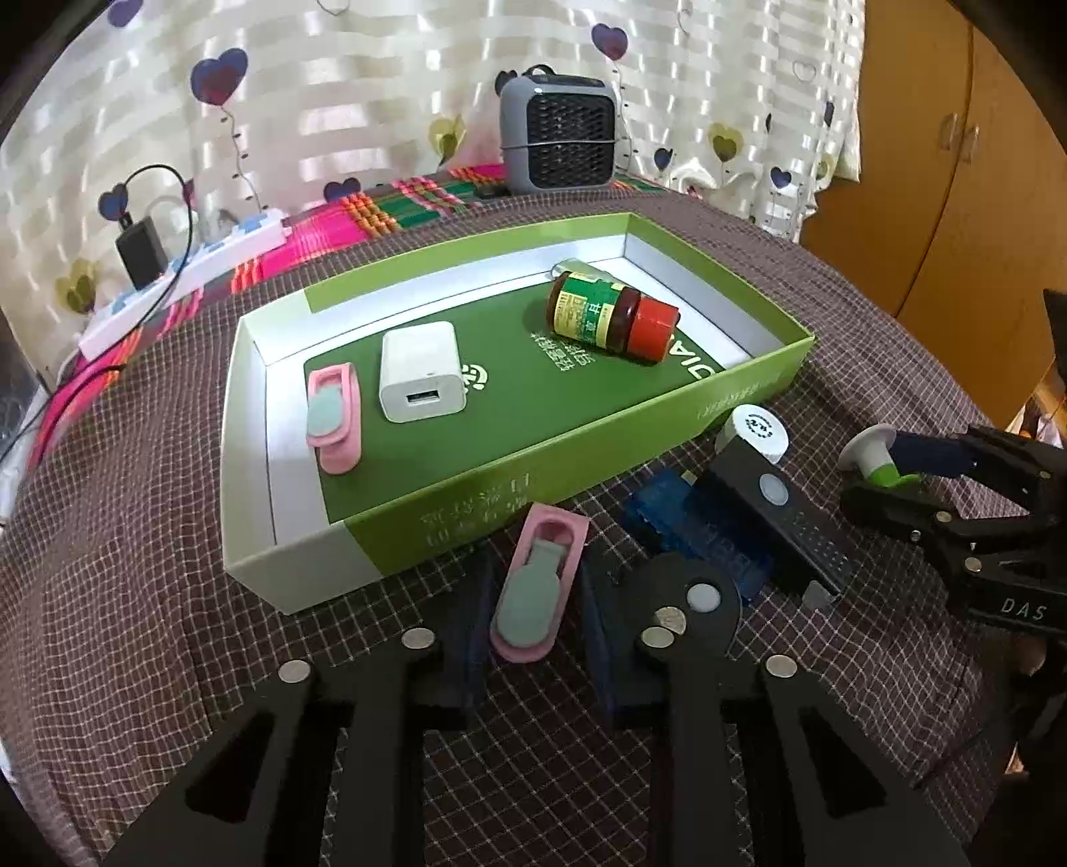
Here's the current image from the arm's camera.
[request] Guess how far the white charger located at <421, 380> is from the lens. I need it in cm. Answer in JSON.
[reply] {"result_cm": 14.4}
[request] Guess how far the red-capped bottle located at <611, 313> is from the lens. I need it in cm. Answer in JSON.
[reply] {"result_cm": 16.4}
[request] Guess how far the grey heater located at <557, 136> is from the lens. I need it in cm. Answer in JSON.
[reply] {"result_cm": 28.6}
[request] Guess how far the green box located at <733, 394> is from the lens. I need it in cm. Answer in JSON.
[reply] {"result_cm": 14.4}
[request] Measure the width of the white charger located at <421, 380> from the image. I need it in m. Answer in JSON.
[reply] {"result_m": 0.032}
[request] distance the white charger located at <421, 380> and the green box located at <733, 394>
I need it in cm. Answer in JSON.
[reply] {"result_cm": 11.8}
